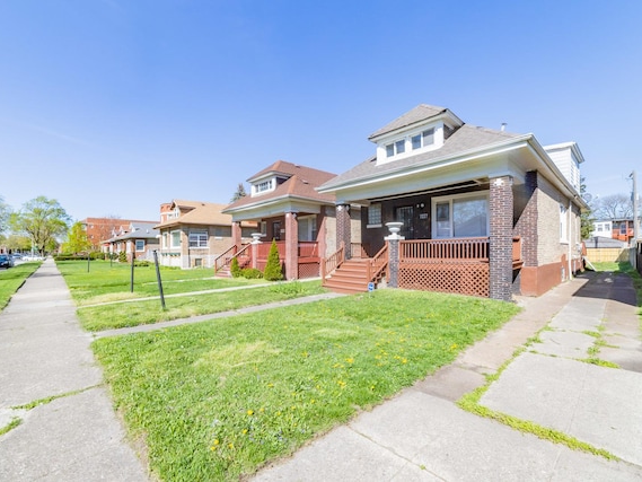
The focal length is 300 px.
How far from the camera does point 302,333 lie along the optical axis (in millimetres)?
5376

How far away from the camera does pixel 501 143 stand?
8166 mm

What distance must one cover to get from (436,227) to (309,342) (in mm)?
9491

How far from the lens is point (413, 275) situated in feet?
34.9

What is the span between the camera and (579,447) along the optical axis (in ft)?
7.68

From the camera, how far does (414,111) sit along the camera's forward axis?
12508 mm

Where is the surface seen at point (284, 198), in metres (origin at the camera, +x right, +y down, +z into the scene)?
(-1.79, -2.11, 14.90)

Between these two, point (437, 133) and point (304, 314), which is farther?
point (437, 133)

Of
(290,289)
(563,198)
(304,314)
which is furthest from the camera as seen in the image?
(563,198)

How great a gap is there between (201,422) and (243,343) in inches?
88.4

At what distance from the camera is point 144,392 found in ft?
10.5

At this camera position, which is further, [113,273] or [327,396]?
[113,273]

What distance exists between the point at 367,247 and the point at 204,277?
373 inches

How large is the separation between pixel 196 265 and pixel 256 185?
34.2 ft

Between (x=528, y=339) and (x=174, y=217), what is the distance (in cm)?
3135

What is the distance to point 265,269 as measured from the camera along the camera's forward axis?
593 inches

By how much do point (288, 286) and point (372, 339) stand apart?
6.56 m

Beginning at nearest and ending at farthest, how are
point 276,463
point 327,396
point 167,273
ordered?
point 276,463 → point 327,396 → point 167,273

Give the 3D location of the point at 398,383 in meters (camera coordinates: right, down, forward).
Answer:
(0.87, 1.59, 3.39)

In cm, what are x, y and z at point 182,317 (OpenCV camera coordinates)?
(-325, 179, 705)

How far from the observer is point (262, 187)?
19.4 meters

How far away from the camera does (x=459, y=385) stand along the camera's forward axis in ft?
11.3
